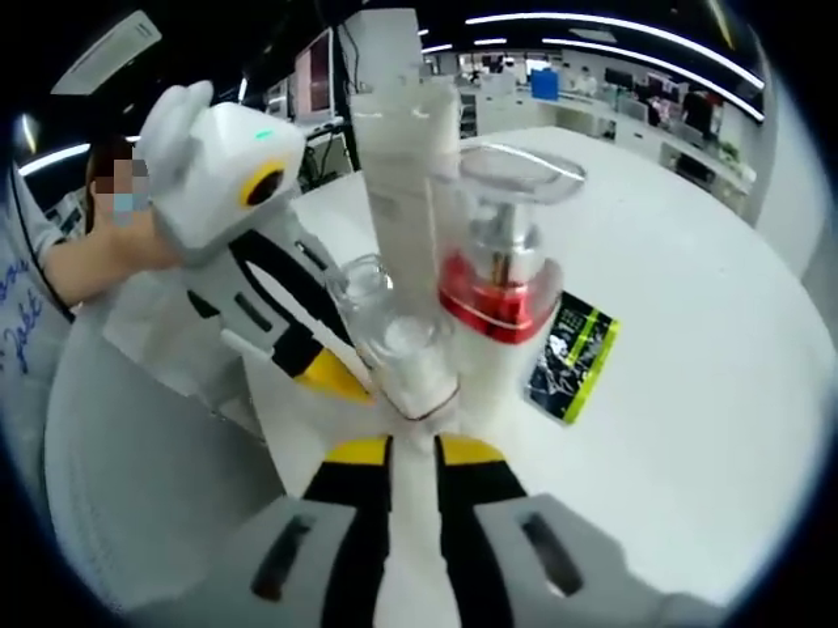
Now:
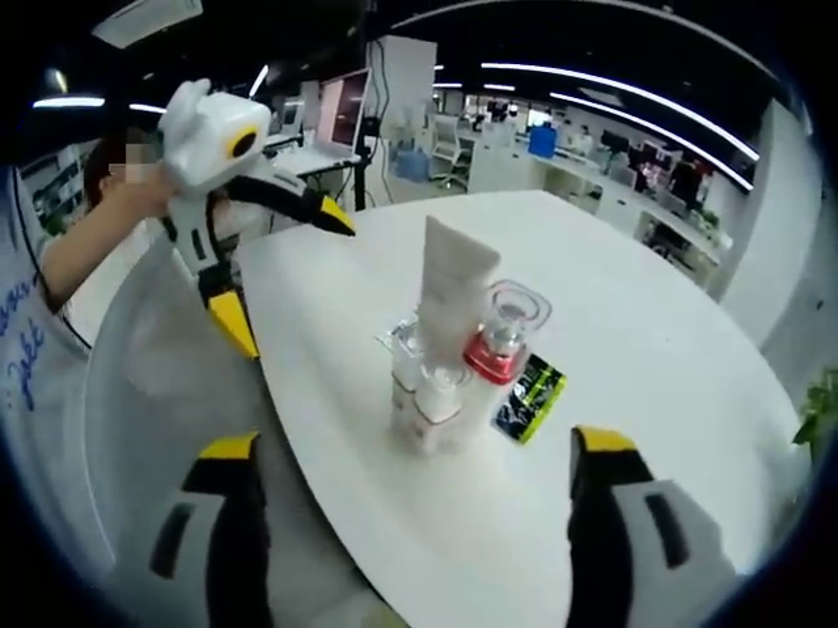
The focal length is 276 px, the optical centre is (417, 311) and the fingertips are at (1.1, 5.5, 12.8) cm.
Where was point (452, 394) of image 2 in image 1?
[427, 365]
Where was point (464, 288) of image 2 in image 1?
[414, 174]
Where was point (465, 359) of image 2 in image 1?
[441, 300]
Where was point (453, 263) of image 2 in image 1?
[392, 138]
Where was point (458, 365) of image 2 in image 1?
[428, 313]
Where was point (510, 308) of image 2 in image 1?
[498, 182]
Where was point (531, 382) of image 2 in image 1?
[573, 334]
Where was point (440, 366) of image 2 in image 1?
[394, 320]
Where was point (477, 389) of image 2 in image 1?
[469, 351]
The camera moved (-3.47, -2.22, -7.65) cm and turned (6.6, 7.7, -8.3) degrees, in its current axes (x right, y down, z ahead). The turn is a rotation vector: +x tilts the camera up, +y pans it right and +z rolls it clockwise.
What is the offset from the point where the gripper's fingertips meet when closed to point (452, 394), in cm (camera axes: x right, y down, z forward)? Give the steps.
Same point in image 1: (427, 365)
Lens distortion: small
Without the rotation = (427, 365) rotated by (-6.6, -7.7, 8.3) degrees = (379, 397)
Parallax in x = 379 − 452 = -73 px
Pixels from centre = 379 − 417 = -38 px
Depth = (focal length × move right − pixels from centre × move ahead) ÷ parallax = (276 × (-3.47) − (-38) × (-7.65)) ÷ (-73) = (-957.72 − 290.7) ÷ (-73) = -1248.42 ÷ (-73) = 17.1 cm
Right of the camera ≈ 2.3 cm
Down from the camera ≈ 5.3 cm
Offset = (right, down, depth) − fingertips = (2.3, 5.3, 17.1) − (1.1, 5.5, 12.8) = (1.2, -0.2, 4.3) cm
Would closing now pinch that exact spot? no
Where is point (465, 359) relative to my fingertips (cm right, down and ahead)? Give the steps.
Same point in image 1: (441, 300)
Lens distortion: small
Without the rotation = (441, 300) rotated by (-6.6, -7.7, 8.3) degrees = (403, 333)
Parallax in x = 403 − 465 = -62 px
Pixels from centre = 403 − 417 = -14 px
Depth = (focal length × move right − pixels from centre × move ahead) ÷ parallax = (276 × (-3.47) − (-14) × (-7.65)) ÷ (-62) = (-957.72 − 107.1) ÷ (-62) = -1064.82 ÷ (-62) = 17.2 cm
Right of the camera = (x − centre x) × depth ÷ focal length = (465 − 417) × 17.2 ÷ 276 = 3.0 cm
Down from the camera = (y − centre y) × depth ÷ focal length = (359 − 311) × 17.2 ÷ 276 = 3.0 cm
Offset = (right, down, depth) − fingertips = (3.0, 3.0, 17.2) − (1.1, 5.5, 12.8) = (1.9, -2.5, 4.4) cm
Would closing now pinch that exact spot? no
